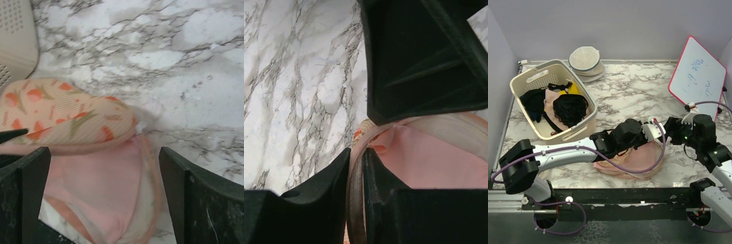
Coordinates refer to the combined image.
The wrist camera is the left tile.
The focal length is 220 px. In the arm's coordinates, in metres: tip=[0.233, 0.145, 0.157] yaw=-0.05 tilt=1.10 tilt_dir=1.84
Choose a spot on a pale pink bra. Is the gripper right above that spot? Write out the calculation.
Pale pink bra: at (100, 188)
Going straight down, the gripper lands at: (169, 150)
Offset right in the image ≈ -0.088 m
Offset up in the image ≈ -0.048 m
Image right, in the arm's axes = (cos(yaw), sin(yaw)) = (cos(-0.05), sin(-0.05)) = (0.999, -0.050)
Image up, in the arm's axes = (-sin(yaw), cos(yaw)) = (0.050, 0.999)
Move = offset right × image right + offset up × image up = -0.088 × (0.999, -0.050) + (-0.048) × (0.050, 0.999) = (-0.090, -0.044) m
Target = tip + move = (0.233, 0.145) + (-0.090, -0.044) = (0.143, 0.101) m
Distance to move = √((-0.090)² + (-0.044)²) = 0.100 m
Lined up (within 0.02 m)? 0.100 ≥ 0.02, so no
